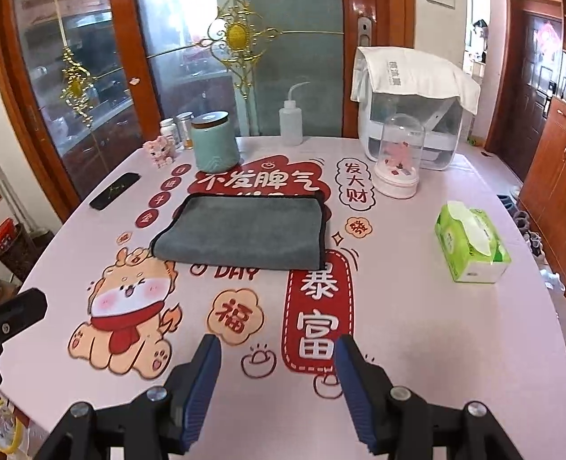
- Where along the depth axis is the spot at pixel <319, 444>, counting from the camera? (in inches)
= 9.1
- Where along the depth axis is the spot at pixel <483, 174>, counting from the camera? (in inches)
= 83.1
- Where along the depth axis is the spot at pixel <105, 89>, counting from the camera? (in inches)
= 31.0
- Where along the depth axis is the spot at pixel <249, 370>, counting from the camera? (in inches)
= 12.1
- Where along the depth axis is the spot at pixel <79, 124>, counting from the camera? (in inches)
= 35.4
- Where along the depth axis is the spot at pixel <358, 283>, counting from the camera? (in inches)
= 15.6
